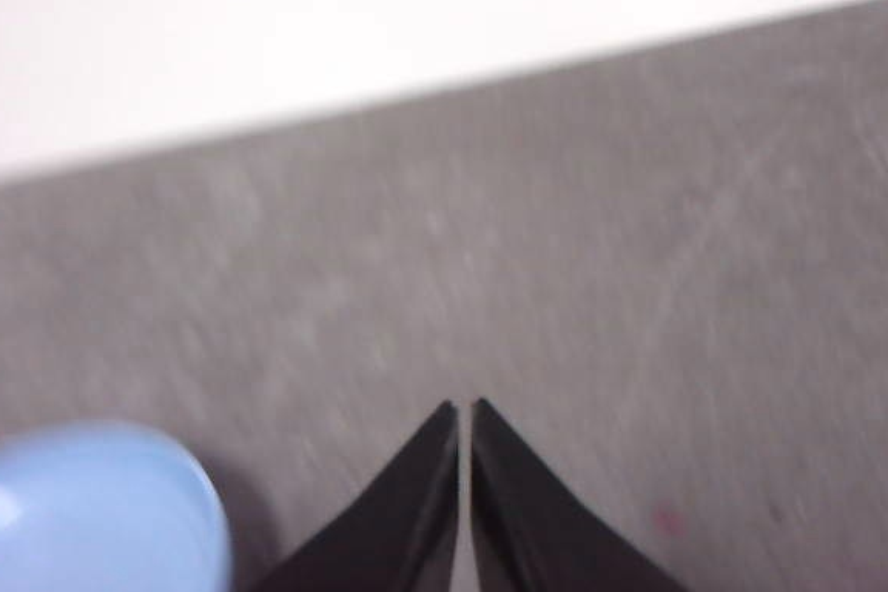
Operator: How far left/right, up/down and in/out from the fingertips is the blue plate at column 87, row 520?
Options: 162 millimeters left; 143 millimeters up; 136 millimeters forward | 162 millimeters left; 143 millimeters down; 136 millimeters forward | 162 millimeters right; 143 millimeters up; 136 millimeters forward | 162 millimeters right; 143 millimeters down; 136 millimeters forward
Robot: 162 millimeters left; 143 millimeters down; 136 millimeters forward
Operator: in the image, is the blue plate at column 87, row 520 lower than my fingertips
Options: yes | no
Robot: yes
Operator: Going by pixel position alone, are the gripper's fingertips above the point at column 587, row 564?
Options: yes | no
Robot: yes
